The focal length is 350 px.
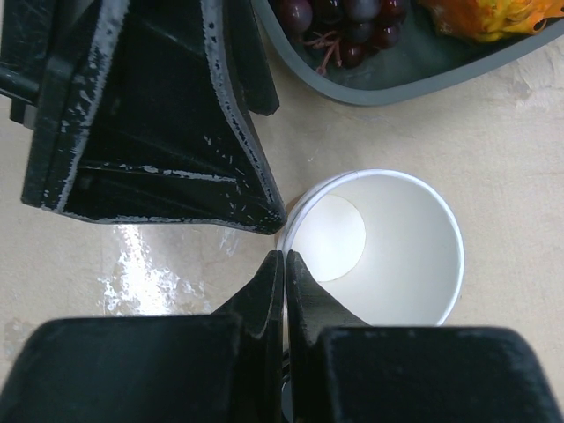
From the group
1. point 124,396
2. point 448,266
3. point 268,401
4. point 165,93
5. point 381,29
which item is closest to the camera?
point 124,396

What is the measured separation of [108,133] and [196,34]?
0.132 ft

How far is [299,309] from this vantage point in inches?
3.29

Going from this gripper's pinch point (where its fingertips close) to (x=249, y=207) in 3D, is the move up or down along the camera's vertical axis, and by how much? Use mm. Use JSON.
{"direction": "up", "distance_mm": 21}

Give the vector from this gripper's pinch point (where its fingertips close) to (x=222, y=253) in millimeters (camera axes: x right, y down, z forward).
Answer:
(-47, 9, 104)

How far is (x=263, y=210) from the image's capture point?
13.1 centimetres

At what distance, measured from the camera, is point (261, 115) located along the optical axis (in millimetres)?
248

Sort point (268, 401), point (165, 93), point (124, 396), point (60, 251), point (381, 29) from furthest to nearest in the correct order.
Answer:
point (60, 251) → point (381, 29) → point (165, 93) → point (268, 401) → point (124, 396)

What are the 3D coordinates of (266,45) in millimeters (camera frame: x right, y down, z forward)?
(-16, -121, 244)

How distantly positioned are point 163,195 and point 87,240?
15.9 cm

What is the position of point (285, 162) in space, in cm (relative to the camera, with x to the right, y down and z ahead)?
(-0.2, -4.0, 25.3)

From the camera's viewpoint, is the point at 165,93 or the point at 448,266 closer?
the point at 165,93

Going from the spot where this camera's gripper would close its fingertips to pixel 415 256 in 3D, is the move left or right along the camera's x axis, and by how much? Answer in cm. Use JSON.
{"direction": "right", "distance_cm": 6.9}

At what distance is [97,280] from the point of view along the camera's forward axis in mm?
244

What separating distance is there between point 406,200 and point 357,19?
104 millimetres

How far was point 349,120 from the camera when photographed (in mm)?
256

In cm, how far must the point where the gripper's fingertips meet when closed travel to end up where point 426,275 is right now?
7.7

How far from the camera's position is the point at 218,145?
10.4 centimetres

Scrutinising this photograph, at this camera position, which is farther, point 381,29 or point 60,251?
point 60,251

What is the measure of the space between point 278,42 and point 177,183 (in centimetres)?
11.1

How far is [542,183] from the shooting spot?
0.918 ft

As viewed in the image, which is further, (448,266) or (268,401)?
(448,266)

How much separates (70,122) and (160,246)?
182mm

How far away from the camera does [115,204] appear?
0.356 feet

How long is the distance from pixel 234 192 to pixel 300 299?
48 mm

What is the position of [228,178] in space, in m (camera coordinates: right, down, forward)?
(-0.020, -0.013, 0.115)

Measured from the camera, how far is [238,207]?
0.421 feet
